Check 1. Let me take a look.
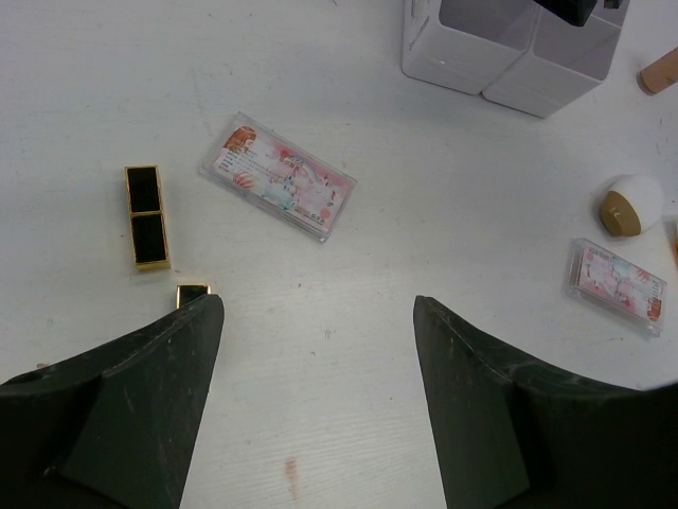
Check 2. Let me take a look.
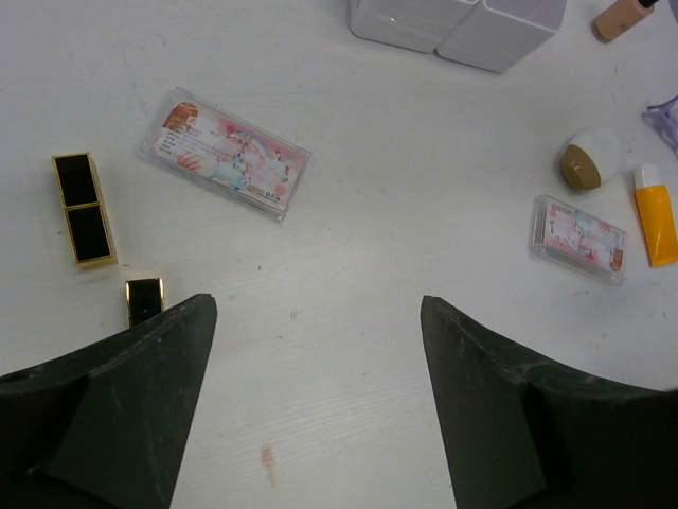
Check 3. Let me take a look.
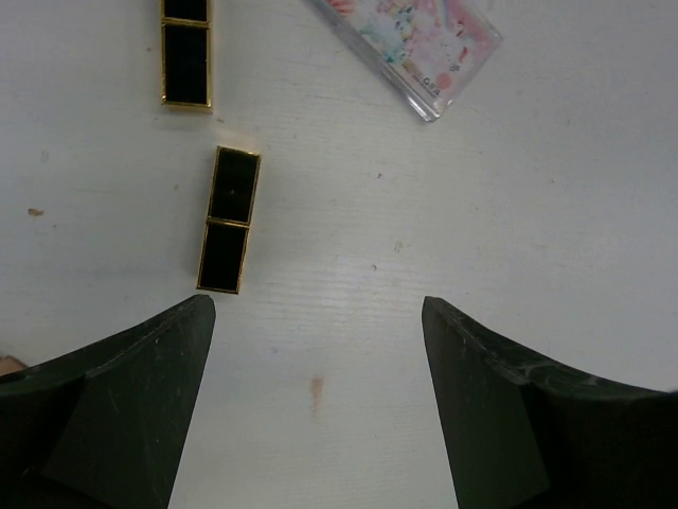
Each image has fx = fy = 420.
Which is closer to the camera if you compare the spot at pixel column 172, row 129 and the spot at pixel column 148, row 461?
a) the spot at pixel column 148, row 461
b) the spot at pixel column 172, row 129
a) the spot at pixel column 148, row 461
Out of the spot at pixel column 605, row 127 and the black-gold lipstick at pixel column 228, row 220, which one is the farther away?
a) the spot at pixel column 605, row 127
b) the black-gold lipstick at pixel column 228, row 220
a) the spot at pixel column 605, row 127
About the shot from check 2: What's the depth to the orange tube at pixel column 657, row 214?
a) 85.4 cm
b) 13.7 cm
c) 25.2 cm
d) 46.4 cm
d) 46.4 cm
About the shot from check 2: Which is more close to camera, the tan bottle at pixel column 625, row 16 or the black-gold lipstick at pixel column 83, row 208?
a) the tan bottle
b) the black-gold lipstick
b) the black-gold lipstick
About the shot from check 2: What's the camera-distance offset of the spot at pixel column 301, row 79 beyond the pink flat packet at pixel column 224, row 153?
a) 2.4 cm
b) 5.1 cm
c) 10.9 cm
b) 5.1 cm
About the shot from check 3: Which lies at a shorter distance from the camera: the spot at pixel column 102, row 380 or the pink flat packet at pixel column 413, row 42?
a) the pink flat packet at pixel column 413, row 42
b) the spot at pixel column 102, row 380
b) the spot at pixel column 102, row 380
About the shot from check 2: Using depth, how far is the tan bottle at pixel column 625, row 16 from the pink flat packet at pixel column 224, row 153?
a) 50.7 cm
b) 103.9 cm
a) 50.7 cm
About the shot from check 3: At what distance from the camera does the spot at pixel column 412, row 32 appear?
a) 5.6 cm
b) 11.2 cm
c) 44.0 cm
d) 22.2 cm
d) 22.2 cm
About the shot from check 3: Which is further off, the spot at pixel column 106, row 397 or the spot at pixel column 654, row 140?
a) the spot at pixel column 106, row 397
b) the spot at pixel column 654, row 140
b) the spot at pixel column 654, row 140
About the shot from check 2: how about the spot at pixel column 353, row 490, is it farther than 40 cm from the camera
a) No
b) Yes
a) No
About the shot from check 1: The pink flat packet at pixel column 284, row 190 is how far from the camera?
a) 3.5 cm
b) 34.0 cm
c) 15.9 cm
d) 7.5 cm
b) 34.0 cm
